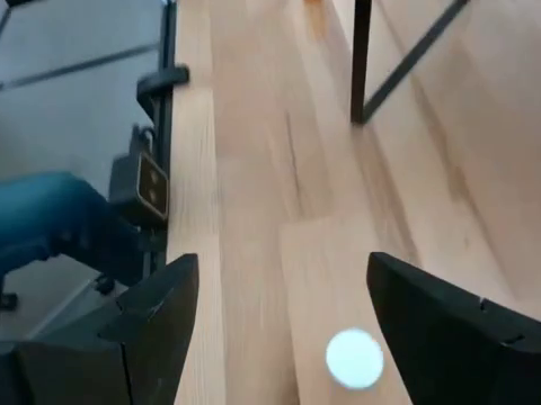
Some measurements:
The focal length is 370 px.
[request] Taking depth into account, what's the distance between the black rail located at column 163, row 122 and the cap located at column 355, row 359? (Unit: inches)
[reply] 11.2
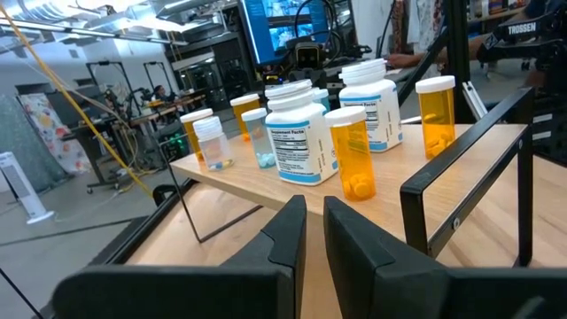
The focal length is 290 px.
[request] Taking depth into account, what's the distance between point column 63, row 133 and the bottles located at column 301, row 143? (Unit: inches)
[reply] 214.7
